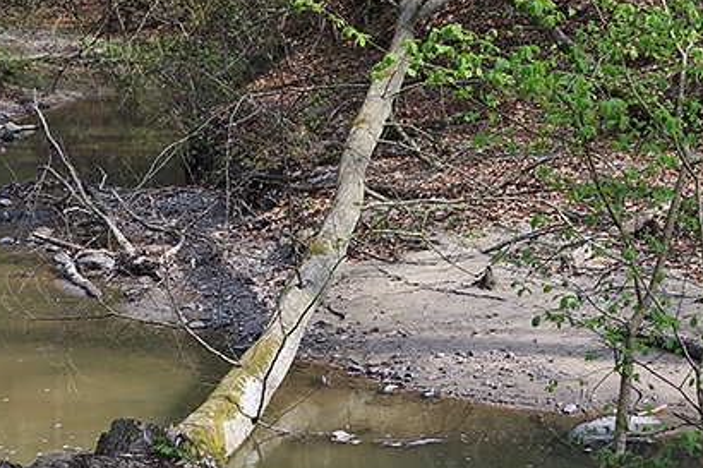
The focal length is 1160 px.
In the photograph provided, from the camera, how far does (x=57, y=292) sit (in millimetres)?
13076

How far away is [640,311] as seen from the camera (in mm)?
5582

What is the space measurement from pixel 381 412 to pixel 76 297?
4.63 metres

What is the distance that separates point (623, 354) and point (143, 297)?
7.84 metres

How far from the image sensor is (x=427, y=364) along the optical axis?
407 inches

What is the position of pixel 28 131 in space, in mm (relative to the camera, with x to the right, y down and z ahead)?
(-6619, -2107, 23785)

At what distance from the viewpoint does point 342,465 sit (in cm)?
877

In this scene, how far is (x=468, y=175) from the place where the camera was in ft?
45.5

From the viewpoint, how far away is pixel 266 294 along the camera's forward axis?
40.0 feet

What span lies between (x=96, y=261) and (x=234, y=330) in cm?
285

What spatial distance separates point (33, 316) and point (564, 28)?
752 centimetres

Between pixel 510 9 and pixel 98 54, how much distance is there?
17.2 feet

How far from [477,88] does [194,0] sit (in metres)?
5.91

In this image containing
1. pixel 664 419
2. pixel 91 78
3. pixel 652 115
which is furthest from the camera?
pixel 91 78

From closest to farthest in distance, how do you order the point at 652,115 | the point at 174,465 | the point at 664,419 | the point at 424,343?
the point at 652,115 → the point at 174,465 → the point at 664,419 → the point at 424,343

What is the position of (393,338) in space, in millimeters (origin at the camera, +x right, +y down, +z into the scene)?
(397, 985, 10880)

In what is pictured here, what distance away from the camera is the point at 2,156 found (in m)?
21.0

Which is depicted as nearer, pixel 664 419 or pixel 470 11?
pixel 664 419

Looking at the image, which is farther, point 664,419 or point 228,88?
point 228,88

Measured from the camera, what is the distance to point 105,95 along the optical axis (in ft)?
78.6

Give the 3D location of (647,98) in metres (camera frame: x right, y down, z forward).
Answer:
(1.43, -0.66, 5.58)

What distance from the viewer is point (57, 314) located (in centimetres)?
1238

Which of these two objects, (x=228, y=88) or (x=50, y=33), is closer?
(x=228, y=88)
